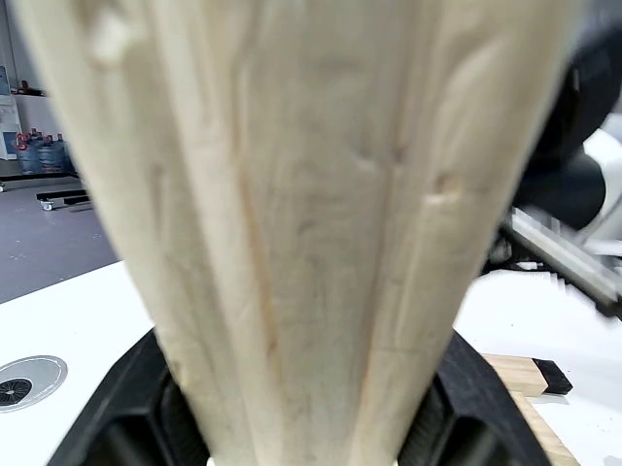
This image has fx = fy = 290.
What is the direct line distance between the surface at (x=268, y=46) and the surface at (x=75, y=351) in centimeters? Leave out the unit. 33.5
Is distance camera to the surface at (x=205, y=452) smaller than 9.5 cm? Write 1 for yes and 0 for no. 1
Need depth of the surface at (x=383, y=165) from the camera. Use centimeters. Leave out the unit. 4.1
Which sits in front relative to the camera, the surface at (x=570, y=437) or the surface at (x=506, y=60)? surface at (x=506, y=60)
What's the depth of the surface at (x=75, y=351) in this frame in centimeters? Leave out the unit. 27.0
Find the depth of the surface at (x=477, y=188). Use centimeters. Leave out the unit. 4.2
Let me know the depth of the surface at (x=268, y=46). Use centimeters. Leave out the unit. 3.6
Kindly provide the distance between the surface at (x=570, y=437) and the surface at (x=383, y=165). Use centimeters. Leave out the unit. 33.6
